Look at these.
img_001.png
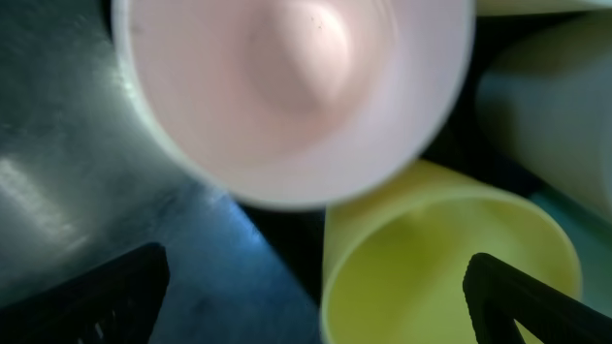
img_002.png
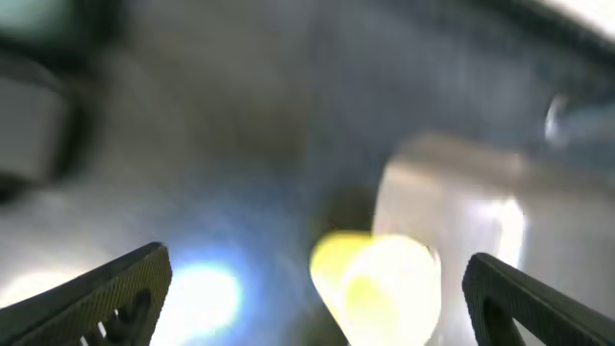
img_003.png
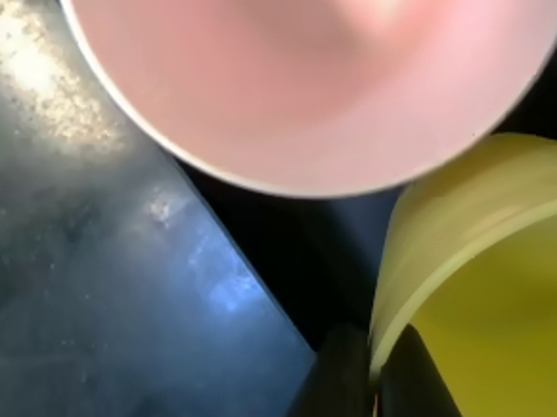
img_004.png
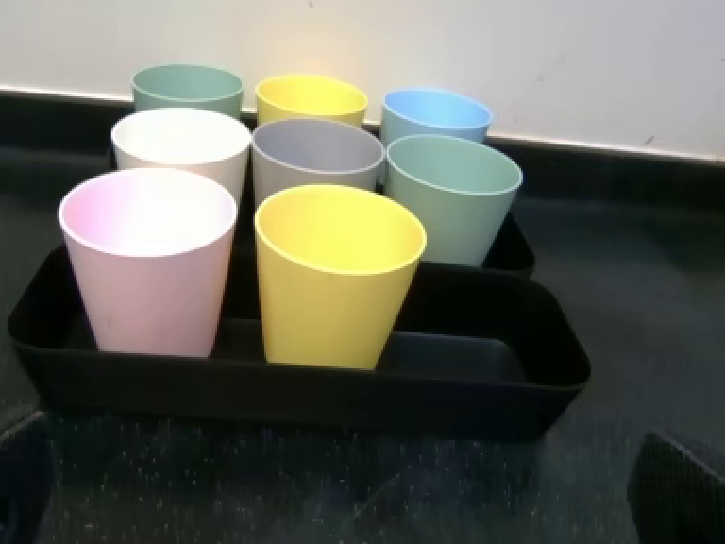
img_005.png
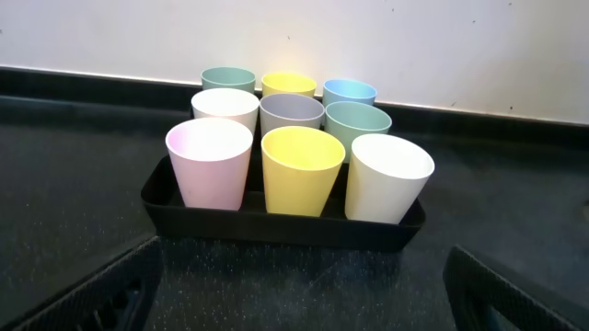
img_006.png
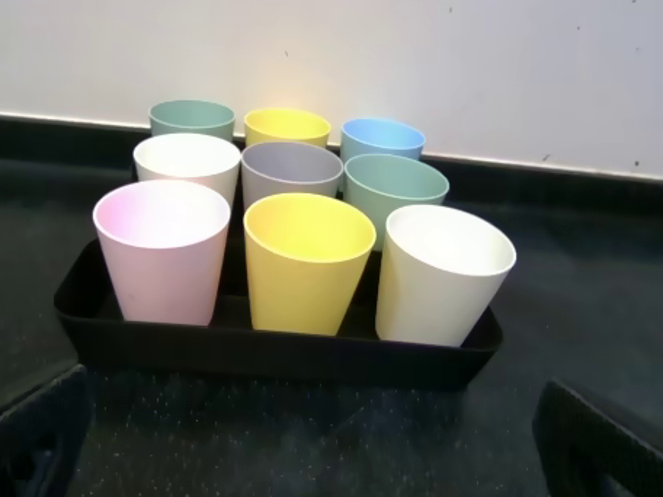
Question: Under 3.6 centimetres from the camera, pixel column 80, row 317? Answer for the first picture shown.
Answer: nope

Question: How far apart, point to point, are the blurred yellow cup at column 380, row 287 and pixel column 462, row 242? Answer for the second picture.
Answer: about 15.5 centimetres

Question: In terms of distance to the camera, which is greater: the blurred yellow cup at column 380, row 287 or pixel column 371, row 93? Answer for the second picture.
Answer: pixel column 371, row 93

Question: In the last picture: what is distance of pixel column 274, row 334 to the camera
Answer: about 26.1 centimetres

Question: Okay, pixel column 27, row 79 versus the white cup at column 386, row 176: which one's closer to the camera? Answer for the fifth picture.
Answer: the white cup at column 386, row 176

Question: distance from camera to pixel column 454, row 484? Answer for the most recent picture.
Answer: about 24.8 centimetres

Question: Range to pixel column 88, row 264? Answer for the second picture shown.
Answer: about 21.1 centimetres

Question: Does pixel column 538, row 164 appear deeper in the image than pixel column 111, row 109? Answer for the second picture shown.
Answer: yep

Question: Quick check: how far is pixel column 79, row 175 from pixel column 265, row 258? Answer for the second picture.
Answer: about 14.7 centimetres

